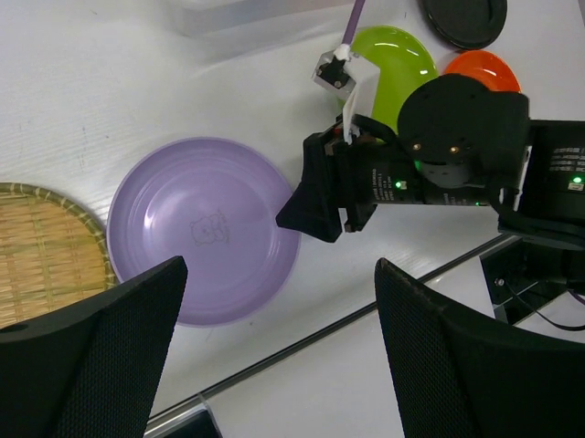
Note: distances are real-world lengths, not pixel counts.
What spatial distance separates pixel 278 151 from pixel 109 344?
35.6 cm

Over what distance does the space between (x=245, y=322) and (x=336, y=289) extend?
0.392ft

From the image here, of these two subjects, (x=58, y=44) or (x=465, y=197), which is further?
(x=58, y=44)

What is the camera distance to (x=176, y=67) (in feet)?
1.27

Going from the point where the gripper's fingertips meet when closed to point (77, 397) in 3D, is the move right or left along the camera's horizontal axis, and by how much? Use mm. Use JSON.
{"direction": "left", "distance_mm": 40}

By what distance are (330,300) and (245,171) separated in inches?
7.44

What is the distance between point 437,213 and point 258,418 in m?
0.35

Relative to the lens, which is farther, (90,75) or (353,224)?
(90,75)

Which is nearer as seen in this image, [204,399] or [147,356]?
[147,356]

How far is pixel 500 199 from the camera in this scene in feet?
0.78

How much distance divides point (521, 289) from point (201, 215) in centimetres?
48.4

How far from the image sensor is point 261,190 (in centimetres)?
41.3

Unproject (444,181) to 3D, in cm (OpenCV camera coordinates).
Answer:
(10.3, -2.8, 24.2)

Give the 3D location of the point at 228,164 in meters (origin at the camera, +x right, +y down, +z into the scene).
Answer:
(-0.072, -0.064, 0.399)

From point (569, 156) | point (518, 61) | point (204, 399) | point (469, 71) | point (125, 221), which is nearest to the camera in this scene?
point (569, 156)

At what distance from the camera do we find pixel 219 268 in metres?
0.40

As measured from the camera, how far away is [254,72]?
1.365 feet

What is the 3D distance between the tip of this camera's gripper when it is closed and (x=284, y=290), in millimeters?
285

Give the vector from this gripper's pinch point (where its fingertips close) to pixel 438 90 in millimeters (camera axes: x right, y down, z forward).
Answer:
(96, -98, 70)

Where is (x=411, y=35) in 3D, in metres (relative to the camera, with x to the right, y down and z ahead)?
(0.163, -0.257, 0.487)

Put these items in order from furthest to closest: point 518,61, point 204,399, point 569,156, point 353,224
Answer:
point 518,61 > point 204,399 > point 353,224 > point 569,156

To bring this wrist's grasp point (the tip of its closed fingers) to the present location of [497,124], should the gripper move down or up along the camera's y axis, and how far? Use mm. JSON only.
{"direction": "up", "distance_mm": 71}

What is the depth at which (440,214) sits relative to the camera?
0.50m

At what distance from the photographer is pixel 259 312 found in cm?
41.6

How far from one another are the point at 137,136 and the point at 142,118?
0.79 inches

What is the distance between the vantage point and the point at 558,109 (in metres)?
0.58

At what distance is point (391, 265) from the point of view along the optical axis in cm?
13.2
